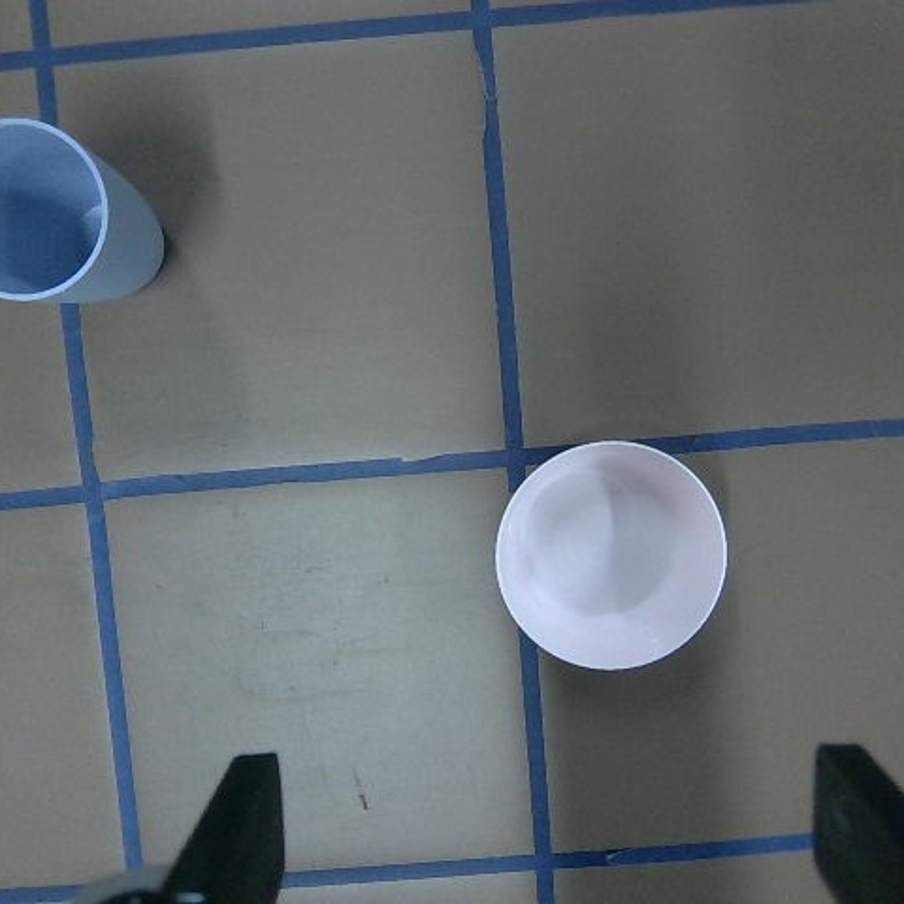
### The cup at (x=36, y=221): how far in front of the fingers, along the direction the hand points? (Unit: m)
About 0.304 m along the axis.

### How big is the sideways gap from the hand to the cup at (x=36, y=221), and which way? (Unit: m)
It's 0.238 m left.

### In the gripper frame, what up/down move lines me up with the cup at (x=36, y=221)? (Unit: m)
You'd move 0.147 m up.

